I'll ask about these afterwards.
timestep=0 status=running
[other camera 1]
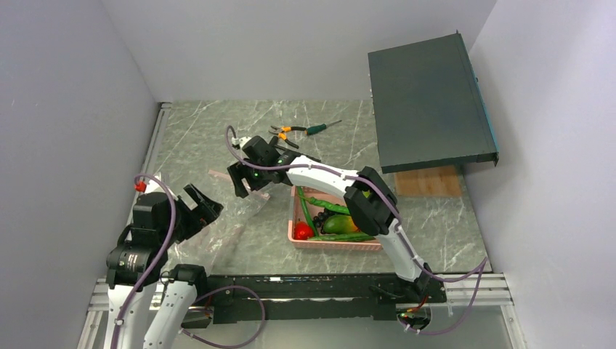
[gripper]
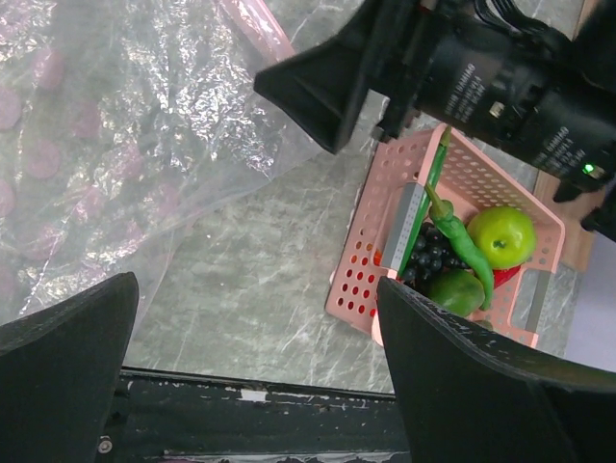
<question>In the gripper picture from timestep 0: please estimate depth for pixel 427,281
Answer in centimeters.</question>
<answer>46.8</answer>
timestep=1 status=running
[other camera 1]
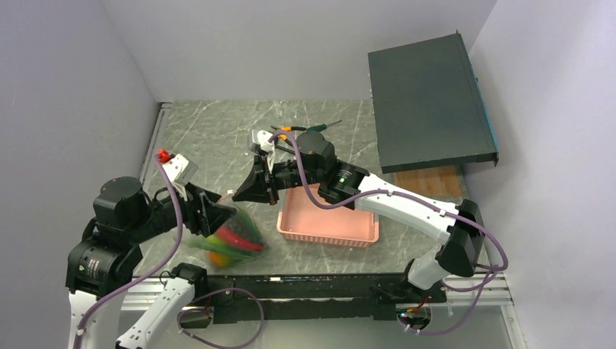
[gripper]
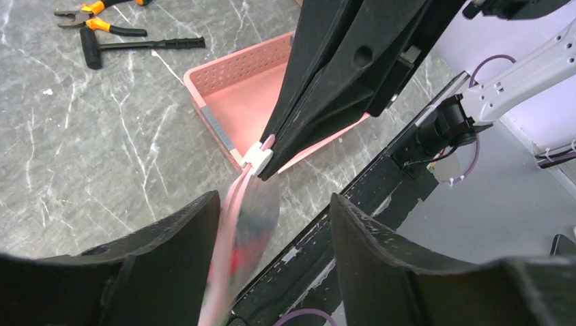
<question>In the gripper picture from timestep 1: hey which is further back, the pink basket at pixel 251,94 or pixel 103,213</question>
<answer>pink basket at pixel 251,94</answer>
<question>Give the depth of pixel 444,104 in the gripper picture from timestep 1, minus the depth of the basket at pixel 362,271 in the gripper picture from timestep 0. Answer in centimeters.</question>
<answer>13.8</answer>
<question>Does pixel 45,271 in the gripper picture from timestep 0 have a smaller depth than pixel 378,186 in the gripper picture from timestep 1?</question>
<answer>yes</answer>
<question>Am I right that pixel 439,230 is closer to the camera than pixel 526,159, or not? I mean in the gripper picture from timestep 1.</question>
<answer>yes</answer>
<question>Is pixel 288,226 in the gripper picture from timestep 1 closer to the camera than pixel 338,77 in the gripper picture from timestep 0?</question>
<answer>no</answer>
